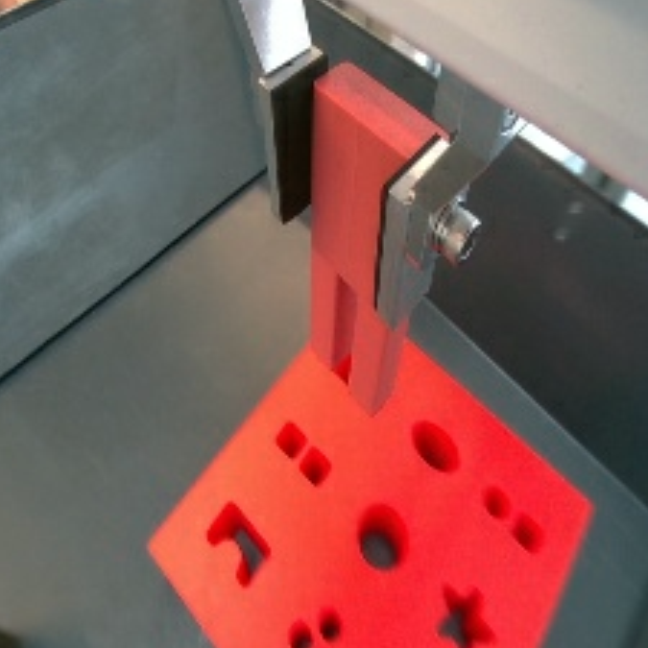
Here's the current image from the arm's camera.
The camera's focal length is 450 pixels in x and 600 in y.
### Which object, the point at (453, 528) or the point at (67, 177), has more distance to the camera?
the point at (67, 177)

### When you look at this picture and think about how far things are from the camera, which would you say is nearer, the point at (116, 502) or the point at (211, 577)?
the point at (211, 577)

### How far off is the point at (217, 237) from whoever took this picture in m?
0.504 m

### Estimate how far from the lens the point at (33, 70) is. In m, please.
0.432 m

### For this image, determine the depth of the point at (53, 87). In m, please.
0.440 m

